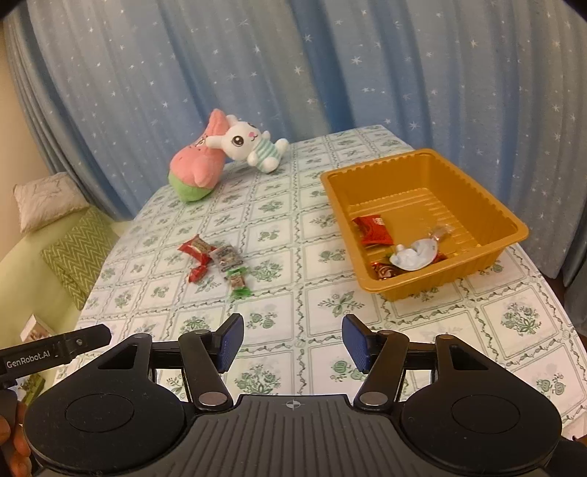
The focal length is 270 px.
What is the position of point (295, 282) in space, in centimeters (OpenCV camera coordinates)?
(0.4, 3.7, 36.6)

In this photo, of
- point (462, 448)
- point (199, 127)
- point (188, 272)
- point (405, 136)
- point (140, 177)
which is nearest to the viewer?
point (462, 448)

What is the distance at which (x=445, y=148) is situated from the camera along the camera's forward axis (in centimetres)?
77.8

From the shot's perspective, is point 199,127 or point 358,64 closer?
point 358,64

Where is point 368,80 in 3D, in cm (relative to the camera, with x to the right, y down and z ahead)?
(23.1, -52.7, 69.3)

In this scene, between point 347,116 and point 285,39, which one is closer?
point 285,39

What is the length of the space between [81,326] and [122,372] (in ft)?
1.784

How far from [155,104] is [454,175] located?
1.036 m

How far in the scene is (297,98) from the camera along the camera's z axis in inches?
28.58

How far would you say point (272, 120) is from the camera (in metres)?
0.863

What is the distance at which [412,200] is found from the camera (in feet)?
1.394

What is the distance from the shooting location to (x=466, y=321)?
9.68 inches

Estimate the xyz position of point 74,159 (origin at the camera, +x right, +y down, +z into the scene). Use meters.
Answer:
(-1.173, -0.512, 1.070)

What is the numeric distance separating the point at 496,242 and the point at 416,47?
0.723 m

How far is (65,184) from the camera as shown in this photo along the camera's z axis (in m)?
1.093

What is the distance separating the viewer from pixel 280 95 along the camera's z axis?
78.3cm

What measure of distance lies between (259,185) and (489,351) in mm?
561

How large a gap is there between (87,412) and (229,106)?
3.190 feet

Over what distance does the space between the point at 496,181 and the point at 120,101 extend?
148.7 cm

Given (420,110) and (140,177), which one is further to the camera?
(140,177)

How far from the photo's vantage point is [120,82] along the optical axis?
80.2 centimetres

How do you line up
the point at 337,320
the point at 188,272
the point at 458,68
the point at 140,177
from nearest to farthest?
the point at 337,320 < the point at 188,272 < the point at 458,68 < the point at 140,177

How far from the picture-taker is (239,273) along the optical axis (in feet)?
1.245
